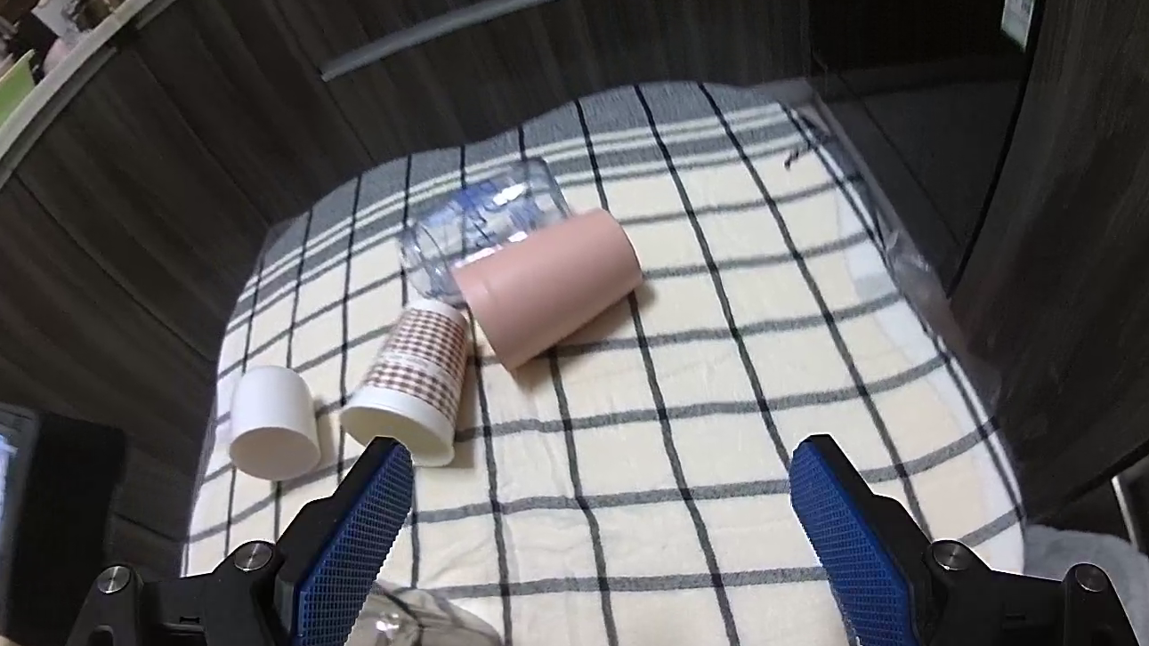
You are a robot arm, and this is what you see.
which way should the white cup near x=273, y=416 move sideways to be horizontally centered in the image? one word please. Right
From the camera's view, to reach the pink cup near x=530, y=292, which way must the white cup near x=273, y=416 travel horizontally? Right
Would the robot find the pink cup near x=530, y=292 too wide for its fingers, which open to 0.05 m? Yes
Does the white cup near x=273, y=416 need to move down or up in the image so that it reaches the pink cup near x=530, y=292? Up
